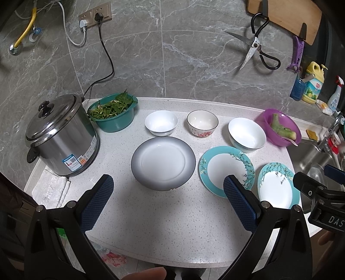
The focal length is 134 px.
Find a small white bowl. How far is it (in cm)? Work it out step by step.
Position in the image: (161, 123)
Opposite edges: (145, 123), (177, 123)
Apparent size = 177 − 145 = 32 px
Real size ≈ 11.3 cm
Distance from the camera = focal length × real size / apparent size = 134 × 11.3 / 32 = 47.3 cm
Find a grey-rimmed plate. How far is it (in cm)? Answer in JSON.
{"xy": [163, 163], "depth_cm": 38.1}
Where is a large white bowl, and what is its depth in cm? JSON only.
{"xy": [247, 135], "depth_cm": 44.5}
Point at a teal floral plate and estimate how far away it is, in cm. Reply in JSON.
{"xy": [226, 168], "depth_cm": 35.8}
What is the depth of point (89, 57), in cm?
40.7
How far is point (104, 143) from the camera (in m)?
0.444
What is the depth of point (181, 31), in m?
0.319
